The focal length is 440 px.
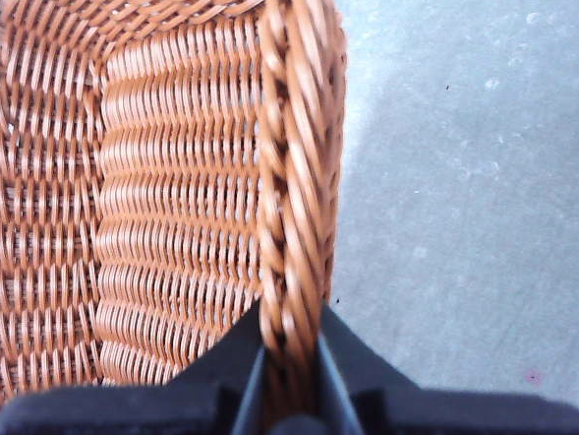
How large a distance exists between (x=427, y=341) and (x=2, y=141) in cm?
31.9

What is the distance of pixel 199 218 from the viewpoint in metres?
0.190

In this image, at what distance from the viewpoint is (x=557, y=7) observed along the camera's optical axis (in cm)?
43.3

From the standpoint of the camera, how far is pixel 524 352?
333mm

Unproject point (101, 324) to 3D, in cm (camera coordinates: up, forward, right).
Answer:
(-5.3, 22.1, -9.3)

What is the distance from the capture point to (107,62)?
0.752 feet

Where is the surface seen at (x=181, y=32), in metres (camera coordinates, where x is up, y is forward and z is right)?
(0.082, 0.197, -0.048)

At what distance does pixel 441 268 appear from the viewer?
0.377 metres

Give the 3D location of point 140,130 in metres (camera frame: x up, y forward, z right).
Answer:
(0.042, 0.216, -0.072)

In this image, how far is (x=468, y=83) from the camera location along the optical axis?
435 mm

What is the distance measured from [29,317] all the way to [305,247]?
7.17 inches

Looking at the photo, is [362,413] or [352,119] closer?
[362,413]

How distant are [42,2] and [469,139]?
0.350m

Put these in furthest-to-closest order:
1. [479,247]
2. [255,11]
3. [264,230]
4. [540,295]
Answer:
[479,247], [540,295], [255,11], [264,230]

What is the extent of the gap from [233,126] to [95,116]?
0.313 feet

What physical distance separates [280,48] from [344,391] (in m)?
0.071

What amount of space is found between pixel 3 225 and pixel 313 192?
18.6cm

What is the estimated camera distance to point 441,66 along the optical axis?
0.452 meters

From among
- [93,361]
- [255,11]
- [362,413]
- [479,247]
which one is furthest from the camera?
[479,247]

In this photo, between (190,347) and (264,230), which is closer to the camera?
(264,230)

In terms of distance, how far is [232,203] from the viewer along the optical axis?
180mm

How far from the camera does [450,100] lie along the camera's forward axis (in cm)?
43.4
